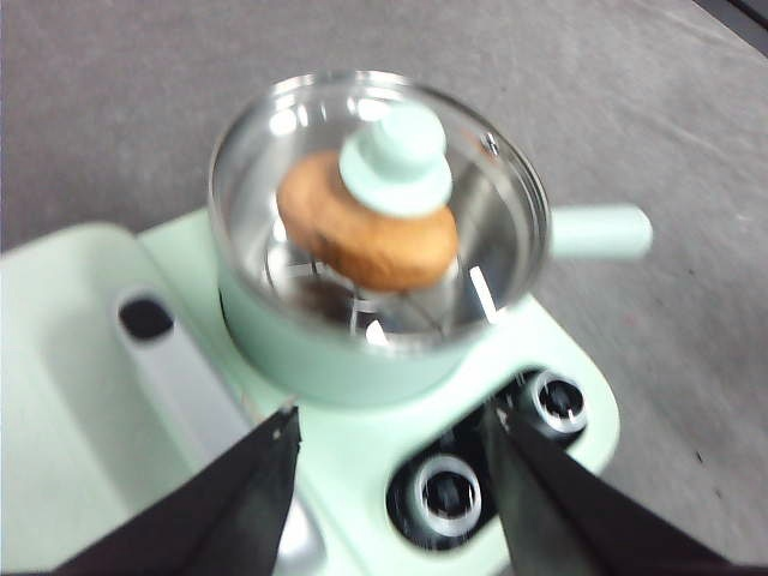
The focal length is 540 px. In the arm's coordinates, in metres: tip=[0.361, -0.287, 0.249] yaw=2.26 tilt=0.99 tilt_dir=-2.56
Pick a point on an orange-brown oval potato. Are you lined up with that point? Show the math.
Orange-brown oval potato: at (385, 252)
Spot straight below the gripper: (340, 547)
Error right in the picture ≈ 0.008 m
Error up in the picture ≈ 0.110 m
Picture right, in the arm's axes = (cos(yaw), sin(yaw)) = (cos(2.26), sin(2.26)) = (-0.636, 0.772)
Picture up, in the arm's axes = (-sin(yaw), cos(yaw)) = (-0.772, -0.636)
Move = error right · picture right + error up · picture up = 0.008 · (-0.636, 0.772) + 0.110 · (-0.772, -0.636) = (-0.090, -0.064) m
New position = tip + move = (0.361, -0.287) + (-0.090, -0.064) = (0.271, -0.351) m
Length of the move = √((-0.090)² + (-0.064)²) = 0.110 m
Lined up (within 0.02 m)? 0.110 ≥ 0.02, so no
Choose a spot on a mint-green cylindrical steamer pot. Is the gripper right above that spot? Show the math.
Mint-green cylindrical steamer pot: at (329, 341)
Spot straight below the gripper: (340, 547)
Error right in the picture ≈ -0.015 m
Error up in the picture ≈ 0.063 m
Picture right, in the arm's axes = (cos(yaw), sin(yaw)) = (cos(2.26), sin(2.26)) = (-0.636, 0.772)
Picture up, in the arm's axes = (-sin(yaw), cos(yaw)) = (-0.772, -0.636)
Move = error right · picture right + error up · picture up = -0.015 · (-0.636, 0.772) + 0.063 · (-0.772, -0.636) = (-0.039, -0.052) m
New position = tip + move = (0.361, -0.287) + (-0.039, -0.052) = (0.322, -0.339) m
Length of the move = √((-0.039)² + (-0.052)²) = 0.065 m
Lined up (within 0.02 m)? 0.065 ≥ 0.02, so no
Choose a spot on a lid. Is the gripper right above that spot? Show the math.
Lid: at (316, 113)
Spot straight below the gripper: (340, 547)
Error right in the picture ≈ -0.030 m
Error up in the picture ≈ 0.190 m
Picture right, in the arm's axes = (cos(yaw), sin(yaw)) = (cos(2.26), sin(2.26)) = (-0.636, 0.772)
Picture up, in the arm's axes = (-sin(yaw), cos(yaw)) = (-0.772, -0.636)
Move = error right · picture right + error up · picture up = -0.030 · (-0.636, 0.772) + 0.190 · (-0.772, -0.636) = (-0.128, -0.144) m
New position = tip + move = (0.361, -0.287) + (-0.128, -0.144) = (0.233, -0.431) m
Length of the move = √((-0.128)² + (-0.144)²) = 0.193 m
Lined up (within 0.02 m)? 0.193 ≥ 0.02, so no
